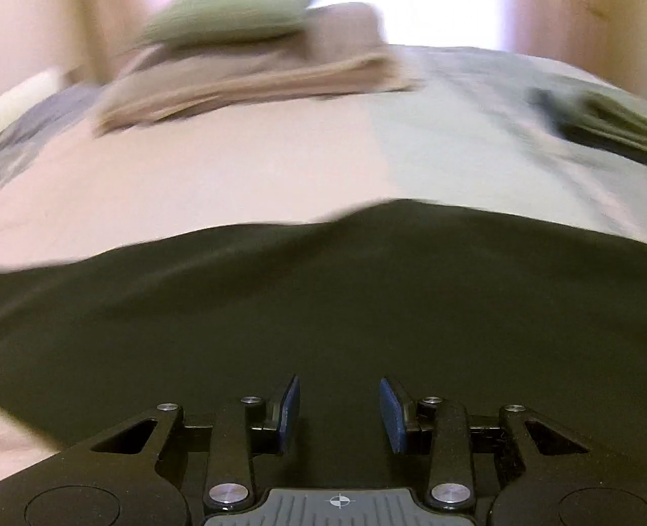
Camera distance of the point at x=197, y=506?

2.2 inches

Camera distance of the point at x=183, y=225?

15.2 inches

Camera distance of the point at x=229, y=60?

29.0 inches

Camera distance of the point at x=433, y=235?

10.6 inches

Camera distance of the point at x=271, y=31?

27.5 inches

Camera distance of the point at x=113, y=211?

17.4 inches

